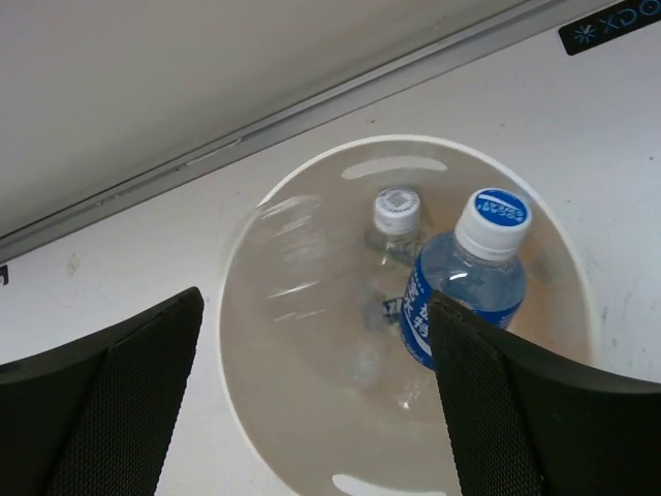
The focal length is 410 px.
Looking through the camera, pixel (406,55) is about 47.1 cm away.
In camera coordinates, pixel (320,369) has a depth of 28.9 cm.
Of pixel (482,183) and pixel (364,473), the camera is farther from pixel (364,473).
The real-world distance between pixel (482,183) and pixel (320,369) is approximately 16.9 cm.
Pixel (284,121) lies at a distance from pixel (530,127) of about 28.9 cm.
Going straight from pixel (364,473) to pixel (258,433) covers 6.7 cm.
Given pixel (284,121) and pixel (258,433), the farther one from the lens is pixel (284,121).
The distance from the camera to pixel (530,127) comes out to 41.2 cm.
